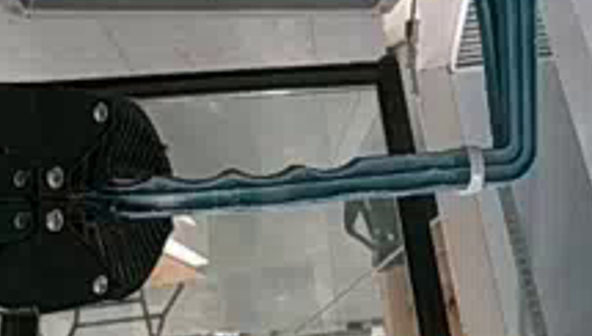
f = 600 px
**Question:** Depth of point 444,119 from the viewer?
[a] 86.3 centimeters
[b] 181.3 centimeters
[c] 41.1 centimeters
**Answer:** [a] 86.3 centimeters

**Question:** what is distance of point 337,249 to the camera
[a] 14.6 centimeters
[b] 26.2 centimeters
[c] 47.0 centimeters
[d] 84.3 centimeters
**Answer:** [d] 84.3 centimeters

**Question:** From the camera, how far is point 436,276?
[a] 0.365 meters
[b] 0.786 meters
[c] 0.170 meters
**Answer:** [b] 0.786 meters

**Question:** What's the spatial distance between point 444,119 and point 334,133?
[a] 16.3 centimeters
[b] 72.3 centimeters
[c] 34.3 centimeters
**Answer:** [a] 16.3 centimeters

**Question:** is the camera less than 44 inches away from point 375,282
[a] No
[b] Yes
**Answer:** [b] Yes

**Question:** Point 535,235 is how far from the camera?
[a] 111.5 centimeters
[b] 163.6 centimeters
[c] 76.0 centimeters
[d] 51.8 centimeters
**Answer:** [c] 76.0 centimeters

